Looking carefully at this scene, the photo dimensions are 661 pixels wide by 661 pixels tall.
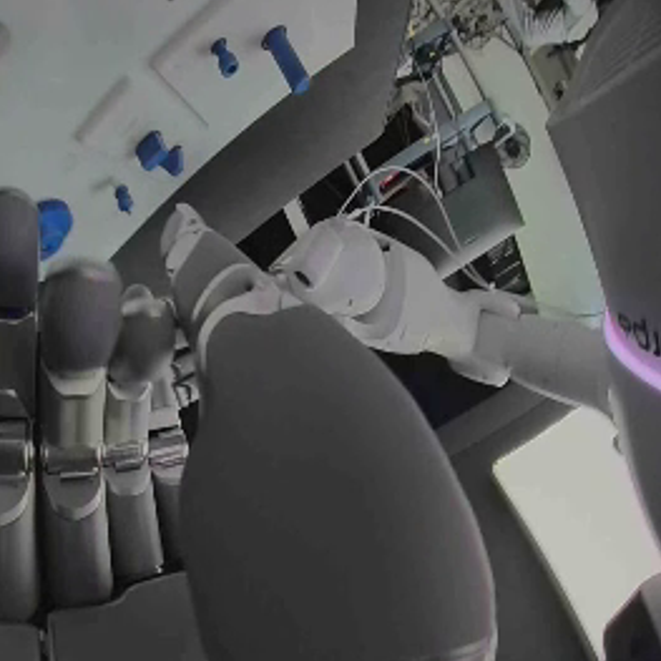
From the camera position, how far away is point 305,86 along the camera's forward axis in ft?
0.750

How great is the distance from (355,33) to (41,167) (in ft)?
0.991

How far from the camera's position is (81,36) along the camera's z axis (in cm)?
11.9

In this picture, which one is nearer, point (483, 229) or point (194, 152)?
point (194, 152)

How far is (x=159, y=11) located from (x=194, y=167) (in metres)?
0.187

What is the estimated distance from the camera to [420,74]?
58.66 inches

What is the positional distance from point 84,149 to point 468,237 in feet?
5.153

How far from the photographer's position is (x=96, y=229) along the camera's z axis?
28.4 cm

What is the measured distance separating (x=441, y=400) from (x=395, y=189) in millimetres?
1540

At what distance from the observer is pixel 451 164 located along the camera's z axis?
154.5 cm

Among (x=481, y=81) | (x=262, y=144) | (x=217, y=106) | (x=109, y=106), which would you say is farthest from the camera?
(x=481, y=81)

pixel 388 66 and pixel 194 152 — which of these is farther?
pixel 388 66

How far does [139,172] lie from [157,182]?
0.038 metres

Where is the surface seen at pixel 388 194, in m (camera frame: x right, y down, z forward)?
(0.293, -0.516, 1.622)

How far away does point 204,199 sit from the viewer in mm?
420

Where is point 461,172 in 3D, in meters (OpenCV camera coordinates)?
(0.635, -0.584, 1.537)

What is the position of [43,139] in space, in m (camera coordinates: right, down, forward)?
(-0.170, -0.105, 0.149)

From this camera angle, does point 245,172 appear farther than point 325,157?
No

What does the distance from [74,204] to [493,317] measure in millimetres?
573

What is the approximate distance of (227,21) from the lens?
182mm

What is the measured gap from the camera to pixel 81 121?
165 millimetres

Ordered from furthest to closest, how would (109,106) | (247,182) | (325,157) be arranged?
(325,157) > (247,182) > (109,106)

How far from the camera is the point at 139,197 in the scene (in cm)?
29.5
